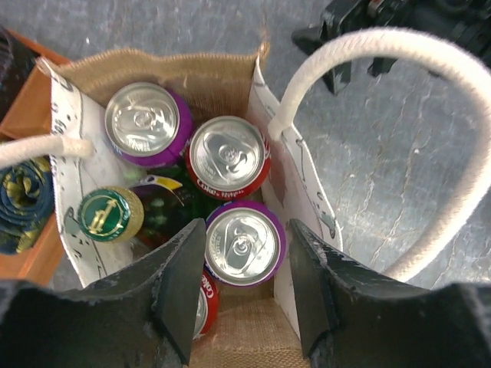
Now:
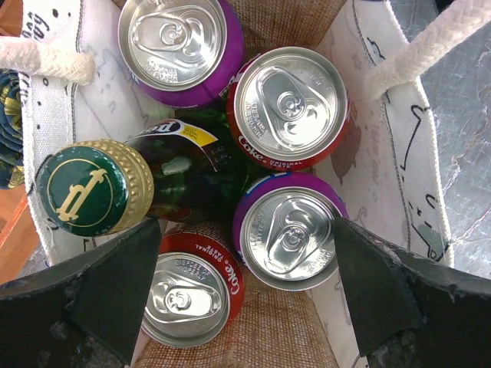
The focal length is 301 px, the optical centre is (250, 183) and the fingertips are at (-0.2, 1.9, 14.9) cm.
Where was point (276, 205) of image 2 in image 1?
[226, 224]
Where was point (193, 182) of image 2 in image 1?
[169, 214]
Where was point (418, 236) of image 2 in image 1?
[323, 223]
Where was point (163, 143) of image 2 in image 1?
[145, 190]
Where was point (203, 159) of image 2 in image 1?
[174, 199]
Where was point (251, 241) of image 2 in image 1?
[213, 253]
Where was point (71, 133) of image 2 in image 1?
[80, 192]
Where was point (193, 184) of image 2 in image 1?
[169, 216]
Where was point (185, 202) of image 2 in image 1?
[163, 229]
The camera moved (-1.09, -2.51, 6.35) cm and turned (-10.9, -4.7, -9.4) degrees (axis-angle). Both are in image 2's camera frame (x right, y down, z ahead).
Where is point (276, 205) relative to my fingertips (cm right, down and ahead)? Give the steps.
Same point in image 1: (226, 224)
Lens distortion: small
With the camera's turn undone = (226, 224) rotated by (10.9, 4.7, 9.4) degrees = (249, 164)
Shift in y = 164 - 205 = -41 px
Pixels from centre = 164 - 183 = -19 px
Depth = (focal length · move down - pixels from centre · move ahead) / shift = (301 · (-2.51) - (-19) · 6.35) / (-41) = (-755.51 - (-120.65)) / (-41) = -634.86 / (-41) = 15.5 cm
Right of the camera = (x - centre x) · depth / focal length = (276 - 250) · 15.5 / 301 = 1.3 cm
Down from the camera = (y - centre y) · depth / focal length = (205 - 183) · 15.5 / 301 = 1.1 cm
Offset = (right, down, depth) - fingertips = (1.3, 1.1, 15.5) - (-0.2, 1.9, 14.9) = (1.5, -0.8, 0.6) cm
Between the fingers? maybe
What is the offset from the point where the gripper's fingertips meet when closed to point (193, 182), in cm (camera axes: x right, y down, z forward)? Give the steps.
Same point in image 1: (169, 214)
Lens distortion: small
With the camera's turn undone = (169, 214) rotated by (10.9, 4.7, 9.4) degrees = (196, 145)
Shift in y = 145 - 182 = -37 px
Pixels from centre = 145 - 183 = -38 px
Depth = (focal length · move down - pixels from centre · move ahead) / shift = (301 · (-2.51) - (-38) · 6.35) / (-37) = (-755.51 - (-241.3)) / (-37) = -514.21 / (-37) = 13.9 cm
Right of the camera = (x - centre x) · depth / focal length = (193 - 250) · 13.9 / 301 = -2.6 cm
Down from the camera = (y - centre y) · depth / focal length = (182 - 183) · 13.9 / 301 = 0.0 cm
Offset = (right, down, depth) - fingertips = (-2.6, 0.0, 13.9) - (-0.2, 1.9, 14.9) = (-2.4, -1.9, -1.0) cm
Between the fingers? no
